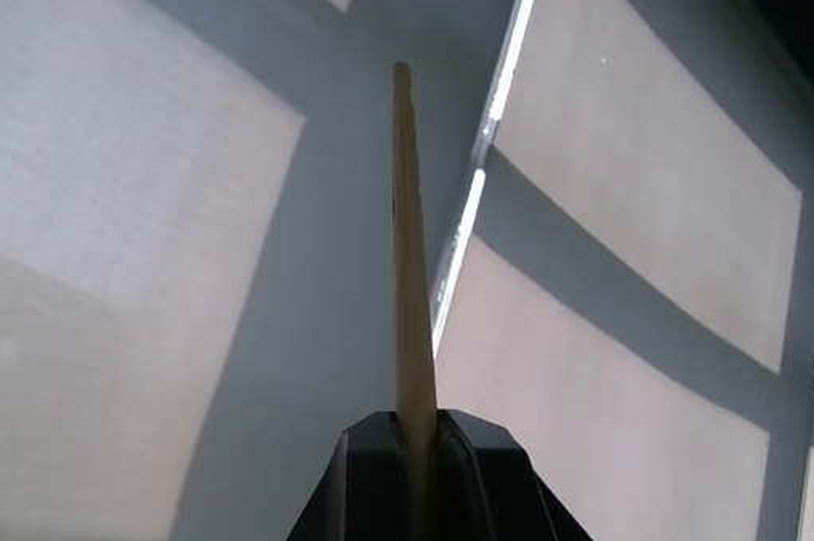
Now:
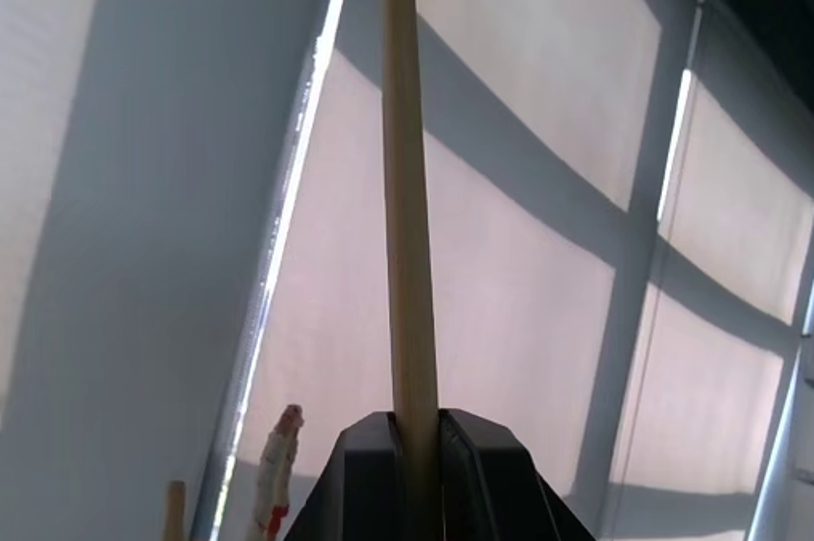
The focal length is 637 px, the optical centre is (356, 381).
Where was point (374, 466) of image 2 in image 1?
on the gripper
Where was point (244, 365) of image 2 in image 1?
hidden
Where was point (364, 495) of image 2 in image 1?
on the gripper
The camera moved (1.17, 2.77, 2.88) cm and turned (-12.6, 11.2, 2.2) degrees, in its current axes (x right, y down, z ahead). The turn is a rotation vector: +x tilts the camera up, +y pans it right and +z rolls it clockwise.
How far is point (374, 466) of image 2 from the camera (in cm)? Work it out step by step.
Same point in image 1: it moves with the camera, so can't triangulate
Estimated depth ≈ 7.6 cm
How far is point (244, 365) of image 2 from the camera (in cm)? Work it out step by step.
Same point in image 1: hidden, so can't triangulate
Estimated depth ≈ 88.8 cm
